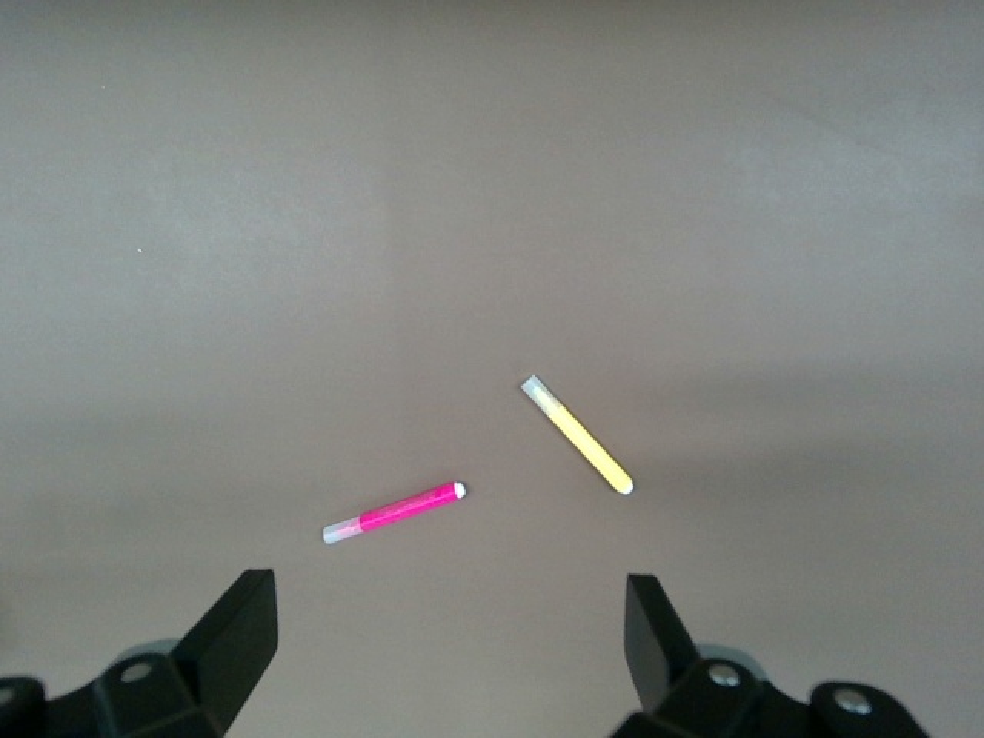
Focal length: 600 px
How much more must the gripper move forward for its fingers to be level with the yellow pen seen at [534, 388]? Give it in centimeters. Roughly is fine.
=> about 34 centimeters
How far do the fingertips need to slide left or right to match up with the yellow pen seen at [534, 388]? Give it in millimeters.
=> 47 millimeters to the right
